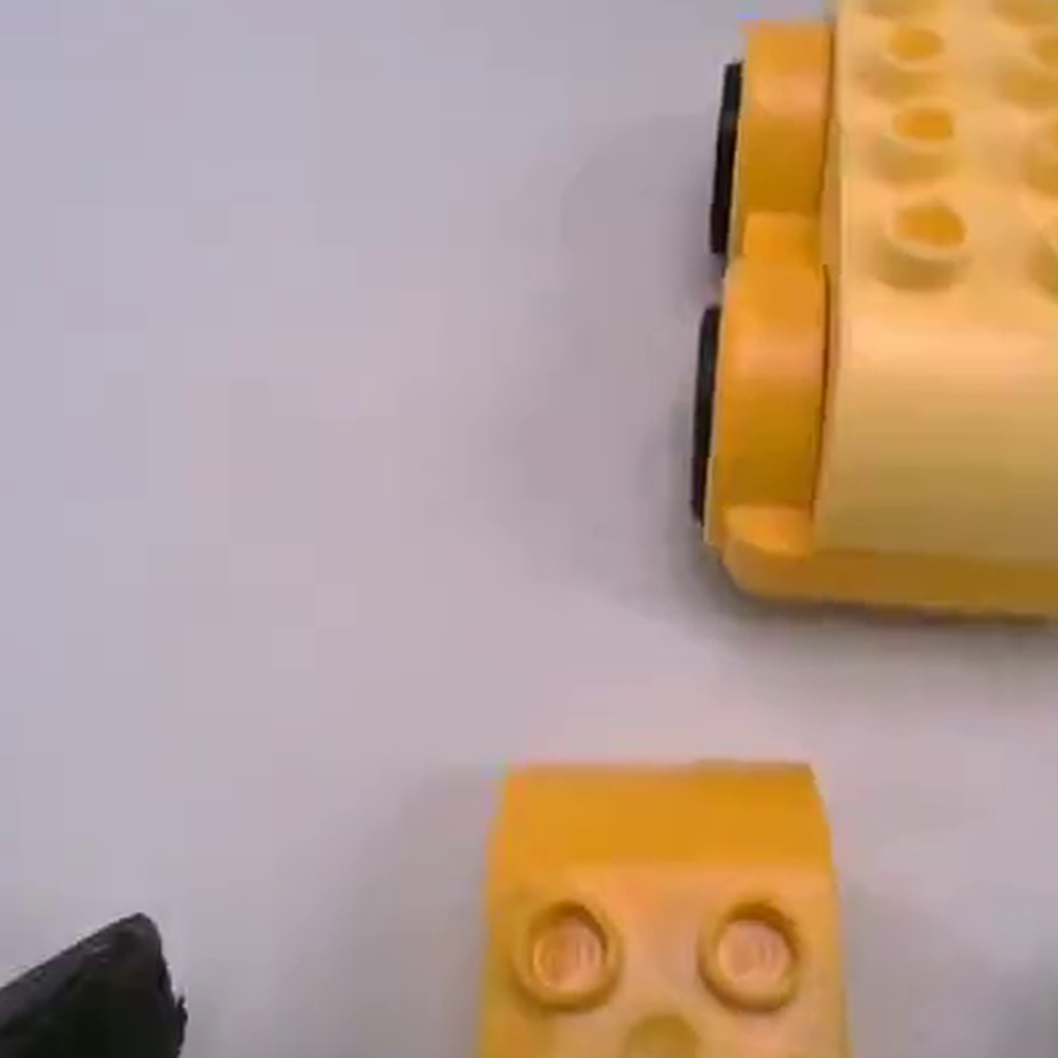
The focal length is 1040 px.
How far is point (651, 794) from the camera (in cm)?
10.2
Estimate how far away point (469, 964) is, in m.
0.112
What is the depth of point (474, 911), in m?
0.114
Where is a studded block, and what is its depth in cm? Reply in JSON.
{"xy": [665, 1011], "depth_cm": 8.7}
